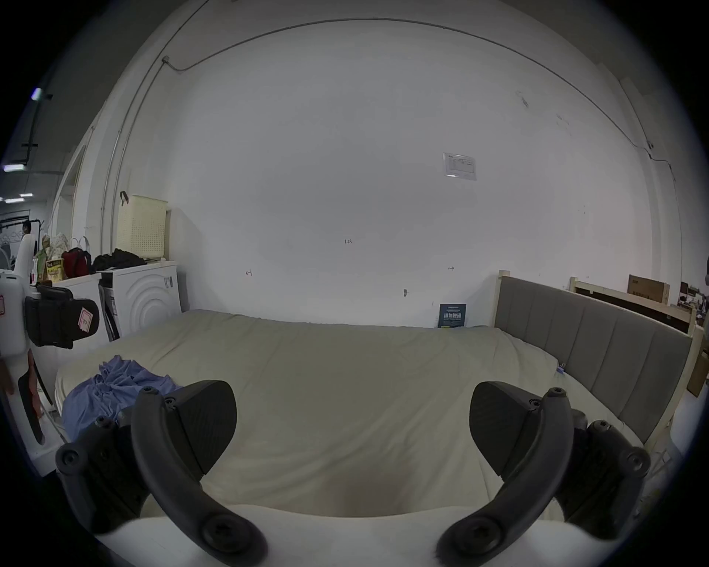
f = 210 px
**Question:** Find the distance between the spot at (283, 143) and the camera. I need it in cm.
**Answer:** approx. 109.7 cm

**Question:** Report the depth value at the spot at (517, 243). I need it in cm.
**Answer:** approx. 107.9 cm

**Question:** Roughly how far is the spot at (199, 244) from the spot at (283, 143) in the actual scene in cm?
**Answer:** approx. 91.5 cm

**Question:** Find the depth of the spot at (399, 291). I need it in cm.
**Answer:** approx. 119.1 cm

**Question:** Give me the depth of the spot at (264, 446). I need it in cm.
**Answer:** approx. 33.6 cm

